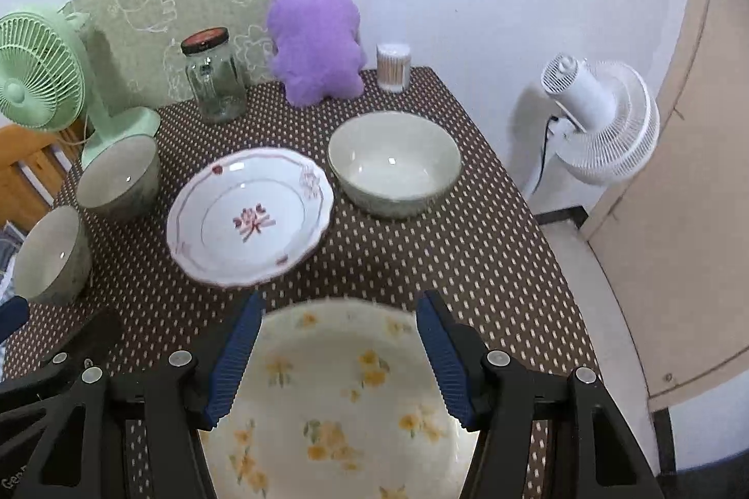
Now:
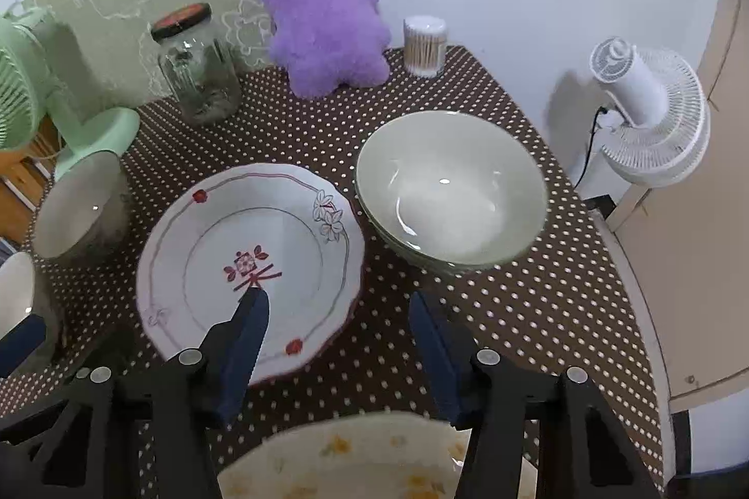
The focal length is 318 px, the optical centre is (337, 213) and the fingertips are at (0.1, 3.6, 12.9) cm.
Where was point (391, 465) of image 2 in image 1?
[347, 333]
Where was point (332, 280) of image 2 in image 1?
[310, 221]
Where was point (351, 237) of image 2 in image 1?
[325, 193]
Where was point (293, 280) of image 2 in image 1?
[283, 225]
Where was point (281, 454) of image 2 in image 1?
[268, 326]
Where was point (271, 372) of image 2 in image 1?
[265, 274]
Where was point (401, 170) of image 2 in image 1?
[361, 151]
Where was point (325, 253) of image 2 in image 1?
[307, 206]
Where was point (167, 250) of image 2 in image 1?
[190, 206]
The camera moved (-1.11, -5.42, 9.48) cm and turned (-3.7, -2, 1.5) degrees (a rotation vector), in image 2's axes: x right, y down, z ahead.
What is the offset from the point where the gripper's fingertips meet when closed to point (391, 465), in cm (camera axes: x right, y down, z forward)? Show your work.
Same point in image 1: (347, 333)
Lens distortion: too large to triangulate
Depth ≈ 12.0 cm
Right of the camera ≈ 2.7 cm
Down from the camera ≈ 12.5 cm
Offset = (right, down, depth) - fingertips = (2.7, 12.5, 12.0) - (0.1, 3.6, 12.9) = (2.6, 8.9, -0.9) cm
Between the fingers? no
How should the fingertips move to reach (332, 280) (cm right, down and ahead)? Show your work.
Same point in image 1: (310, 221)
Lens distortion: small
Without the rotation = (310, 221) rotated by (3.7, 2, -1.5) degrees = (321, 201)
Shift in y = 201 - 280 = -79 px
Pixels from centre = 201 - 213 = -12 px
Depth = (focal length * move down - pixels from centre * move ahead) / shift = (318 * (-5.42) - (-12) * 9.48) / (-79) = (-1723.56 - (-113.76)) / (-79) = -1609.8 / (-79) = 20.4 cm
Right of the camera = (x - centre x) * depth / focal length = (332 - 337) * 20.4 / 318 = -0.3 cm
Down from the camera = (y - centre y) * depth / focal length = (280 - 213) * 20.4 / 318 = 4.3 cm
Offset = (right, down, depth) - fingertips = (-0.3, 4.3, 20.4) - (0.1, 3.6, 12.9) = (-0.4, 0.7, 7.5) cm
Between the fingers? no
